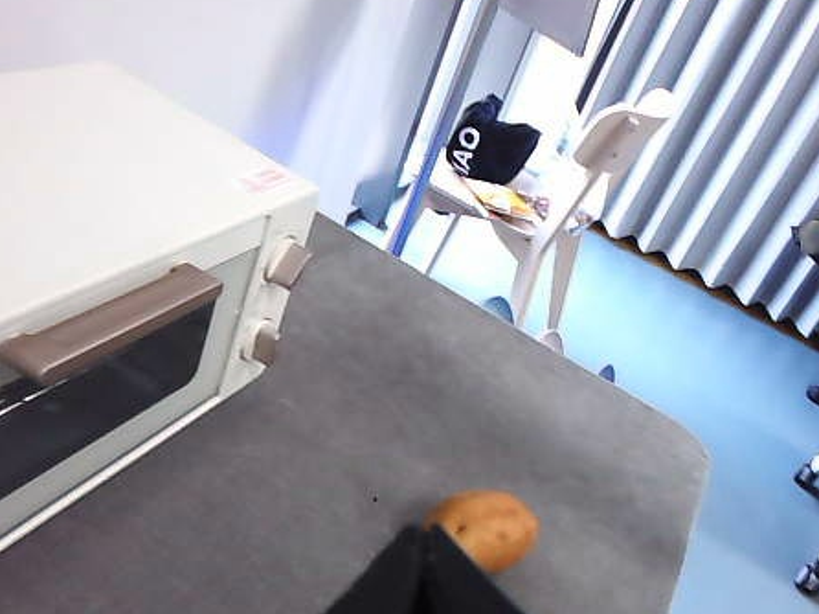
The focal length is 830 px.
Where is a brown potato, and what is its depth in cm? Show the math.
Pixel: (491, 523)
Opposite edges: (453, 496), (526, 553)
Size in the image = sqrt((526 - 453)^2 + (553 - 496)^2) = 93 px
Real size ≈ 6.9 cm
Depth = focal length * real size / size in the image = 830 * 6.9 / 93 = 61.6 cm
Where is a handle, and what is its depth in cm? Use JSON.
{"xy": [59, 352], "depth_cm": 39.4}
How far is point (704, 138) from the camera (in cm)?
313.0
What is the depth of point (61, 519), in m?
0.552
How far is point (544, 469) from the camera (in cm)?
77.7
